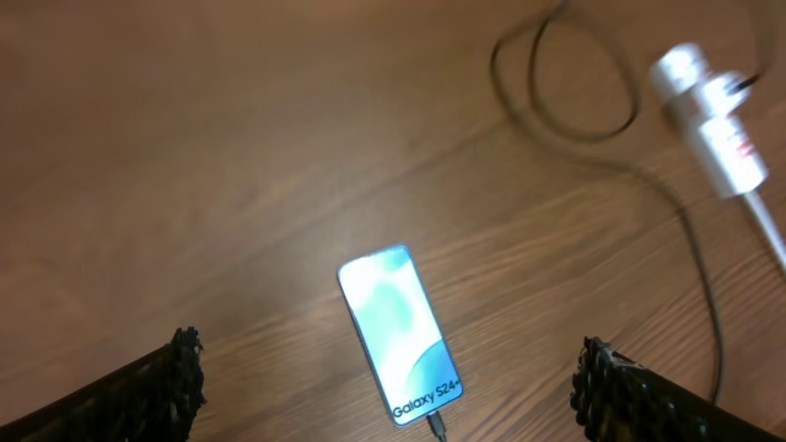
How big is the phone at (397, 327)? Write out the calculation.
Real size ≈ 15.9 cm
Edges: (370, 255), (430, 412)
Size in pixels = sqrt((430 - 370)^2 + (412 - 255)^2) = 168 px
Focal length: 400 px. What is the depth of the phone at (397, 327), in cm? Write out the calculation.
Distance = focal length * real size / size in pixels = 400 * 15.9 / 168 = 37.9 cm
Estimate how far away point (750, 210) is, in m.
0.528
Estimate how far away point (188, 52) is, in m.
0.403
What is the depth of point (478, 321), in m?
0.411
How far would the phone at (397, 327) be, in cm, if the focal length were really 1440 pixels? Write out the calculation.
Distance = focal length * real size / size in pixels = 1440 * 15.9 / 168 = 136.3 cm
